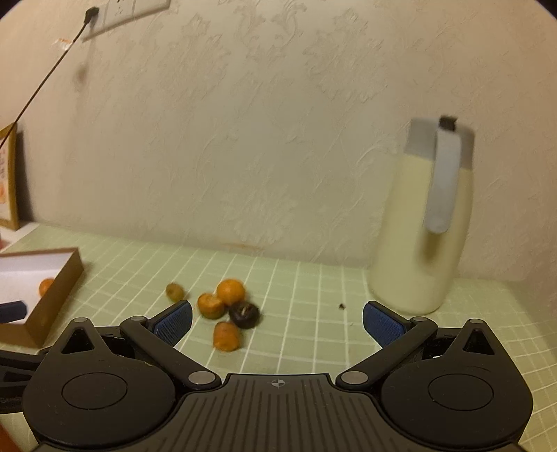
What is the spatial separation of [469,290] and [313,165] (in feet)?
1.220

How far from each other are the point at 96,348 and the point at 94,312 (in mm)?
326

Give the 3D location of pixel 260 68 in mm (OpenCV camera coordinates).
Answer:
(-28, -278, 355)

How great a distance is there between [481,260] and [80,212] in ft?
3.114

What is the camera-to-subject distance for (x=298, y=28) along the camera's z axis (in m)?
0.315

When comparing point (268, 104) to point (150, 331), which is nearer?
point (150, 331)

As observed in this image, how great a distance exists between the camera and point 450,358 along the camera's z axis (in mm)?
57

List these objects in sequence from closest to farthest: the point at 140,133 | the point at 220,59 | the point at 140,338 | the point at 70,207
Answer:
the point at 140,338
the point at 220,59
the point at 140,133
the point at 70,207

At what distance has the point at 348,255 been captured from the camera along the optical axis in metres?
0.467

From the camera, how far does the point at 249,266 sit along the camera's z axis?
0.438 meters

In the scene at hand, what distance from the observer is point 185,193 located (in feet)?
1.537

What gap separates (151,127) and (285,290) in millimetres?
387

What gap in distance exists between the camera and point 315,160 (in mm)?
408

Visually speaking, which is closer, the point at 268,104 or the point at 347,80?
the point at 347,80

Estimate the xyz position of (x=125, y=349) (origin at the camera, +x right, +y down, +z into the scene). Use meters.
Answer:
(-0.054, 0.039, 0.075)

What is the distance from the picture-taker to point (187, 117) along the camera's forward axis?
407 mm

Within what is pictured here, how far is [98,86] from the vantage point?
39.1 cm

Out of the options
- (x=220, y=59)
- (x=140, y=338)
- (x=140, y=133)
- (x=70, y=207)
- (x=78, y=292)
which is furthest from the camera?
(x=70, y=207)

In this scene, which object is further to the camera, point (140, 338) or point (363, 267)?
point (363, 267)

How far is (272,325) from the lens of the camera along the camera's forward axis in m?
0.316

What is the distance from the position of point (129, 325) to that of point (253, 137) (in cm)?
38.5

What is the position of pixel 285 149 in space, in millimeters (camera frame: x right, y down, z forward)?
(13, -148, 408)

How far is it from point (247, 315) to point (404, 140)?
1.167ft
